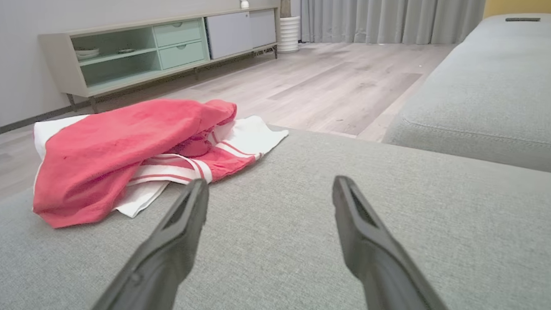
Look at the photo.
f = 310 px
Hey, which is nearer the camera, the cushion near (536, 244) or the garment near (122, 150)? the cushion
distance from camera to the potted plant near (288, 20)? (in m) approx. 3.383 m
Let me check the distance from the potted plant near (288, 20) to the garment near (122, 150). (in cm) approx. 343.0 cm
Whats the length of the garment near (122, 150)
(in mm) approx. 323 mm
